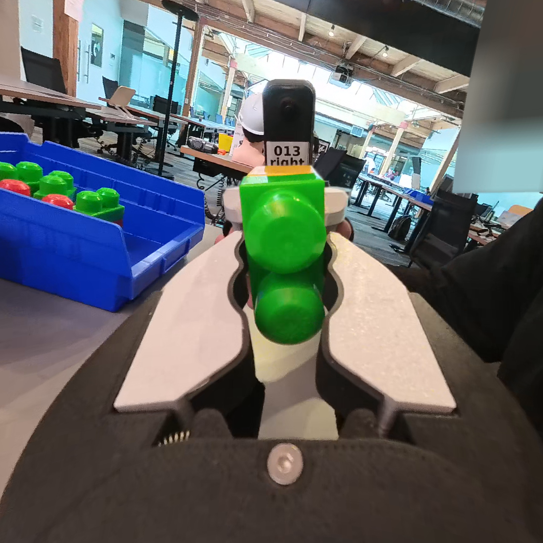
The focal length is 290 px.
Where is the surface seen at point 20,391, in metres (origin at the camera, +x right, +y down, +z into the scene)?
(-0.174, 0.083, 0.219)

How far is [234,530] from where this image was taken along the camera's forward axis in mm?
44

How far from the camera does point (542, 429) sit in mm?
226

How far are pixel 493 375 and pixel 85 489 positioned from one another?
0.277 feet

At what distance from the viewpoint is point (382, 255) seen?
3.633m

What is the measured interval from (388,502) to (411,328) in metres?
0.043

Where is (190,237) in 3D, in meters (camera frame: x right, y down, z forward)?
(-0.112, -0.050, 0.417)

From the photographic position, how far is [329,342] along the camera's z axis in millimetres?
75

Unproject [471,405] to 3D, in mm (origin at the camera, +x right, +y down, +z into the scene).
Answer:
(42, 28, 60)

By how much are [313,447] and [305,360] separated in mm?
286

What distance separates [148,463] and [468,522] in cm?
5.0

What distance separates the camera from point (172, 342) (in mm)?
77

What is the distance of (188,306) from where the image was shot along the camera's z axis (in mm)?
88

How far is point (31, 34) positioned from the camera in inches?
193.93

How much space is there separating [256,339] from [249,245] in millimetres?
250

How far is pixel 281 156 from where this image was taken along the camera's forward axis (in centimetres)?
26.7

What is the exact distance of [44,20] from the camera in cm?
495.9
